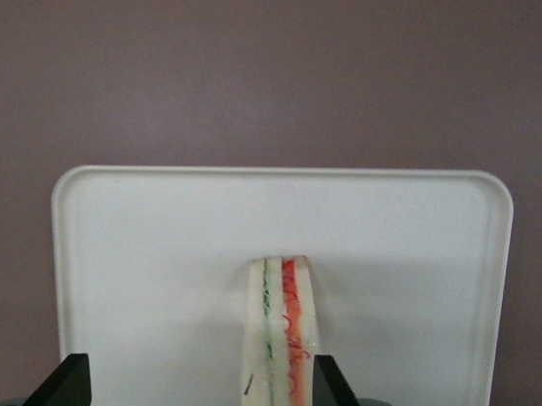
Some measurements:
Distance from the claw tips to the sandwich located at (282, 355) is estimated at 11.7 centimeters.
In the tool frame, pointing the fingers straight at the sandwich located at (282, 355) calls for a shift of 4.8 centimeters to the right and 4.7 centimeters down.
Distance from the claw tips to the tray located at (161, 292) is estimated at 17.8 centimeters.
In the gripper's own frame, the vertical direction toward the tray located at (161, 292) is down.
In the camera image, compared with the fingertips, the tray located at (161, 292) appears higher.
